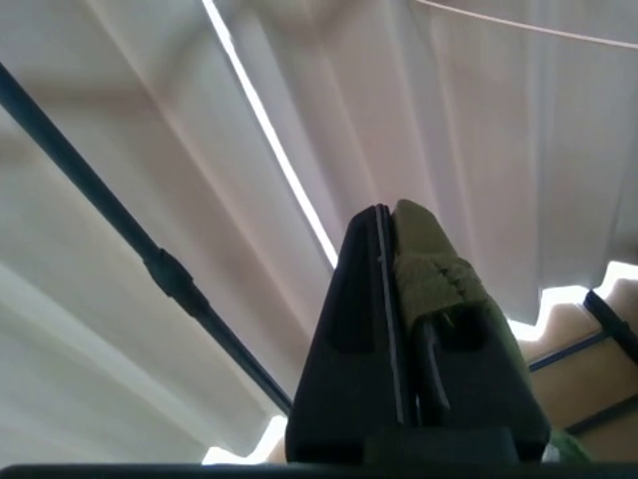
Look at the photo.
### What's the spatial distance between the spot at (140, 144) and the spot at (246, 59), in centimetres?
Around 18.3 cm, point to point.

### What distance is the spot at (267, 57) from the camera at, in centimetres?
Roughly 49.4 cm.

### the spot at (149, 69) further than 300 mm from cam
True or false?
true

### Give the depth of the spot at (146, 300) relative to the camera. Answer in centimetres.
Roughly 75.1 cm.

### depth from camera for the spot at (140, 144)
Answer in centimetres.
Around 57.2 cm.

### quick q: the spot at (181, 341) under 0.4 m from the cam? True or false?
false

